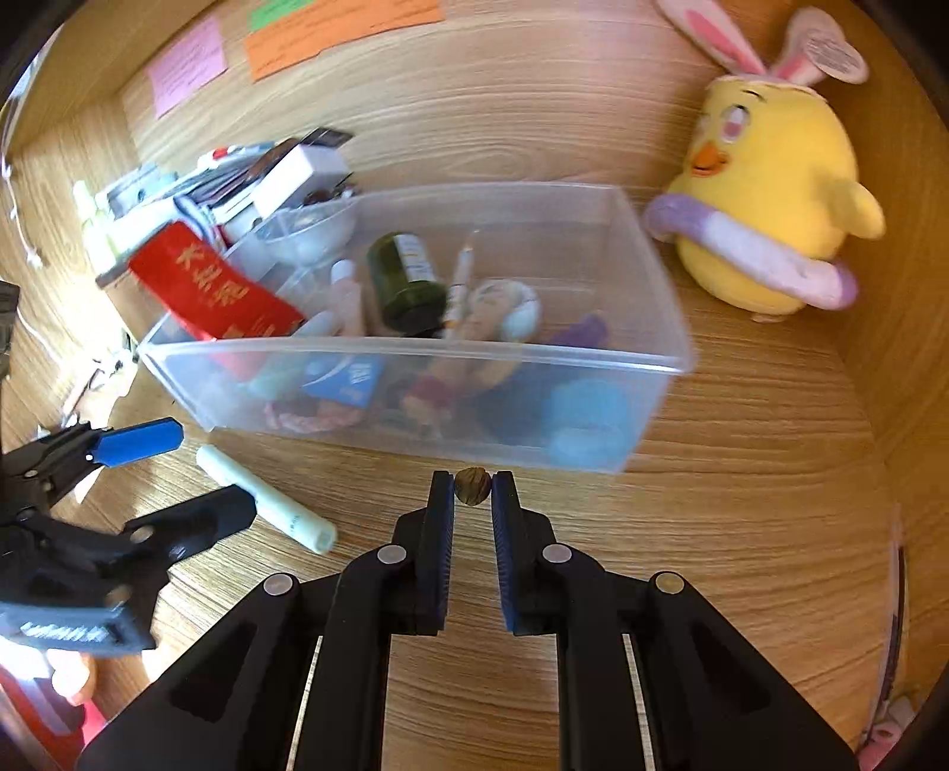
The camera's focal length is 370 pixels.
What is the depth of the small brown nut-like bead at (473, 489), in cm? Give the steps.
Actual size ≈ 1.4 cm
Opposite edges: (473, 467), (473, 506)
Size in pixels = 506 − 467 = 39 px
Depth = focal length × actual size / size in pixels = 370 × 1.4 / 39 = 13.3 cm
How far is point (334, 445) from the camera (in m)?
0.180
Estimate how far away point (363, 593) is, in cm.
6.4
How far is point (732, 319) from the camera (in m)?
0.203
